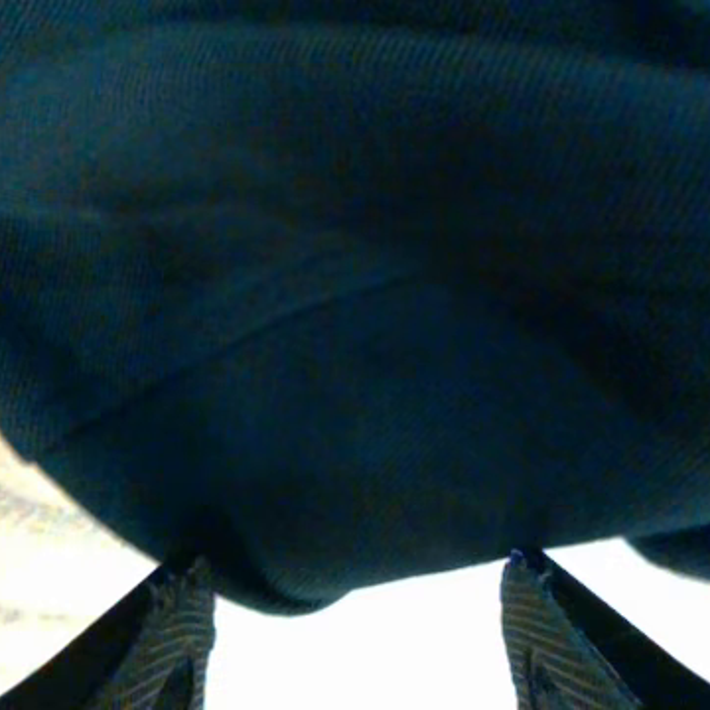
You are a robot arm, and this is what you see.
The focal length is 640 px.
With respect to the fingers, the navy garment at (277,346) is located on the left.
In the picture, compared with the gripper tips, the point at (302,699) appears lower.
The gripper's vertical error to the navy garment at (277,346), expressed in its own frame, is 2.9 centimetres up.
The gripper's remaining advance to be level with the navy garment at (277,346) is 2.1 centimetres.
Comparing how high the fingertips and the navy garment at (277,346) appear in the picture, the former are lower.
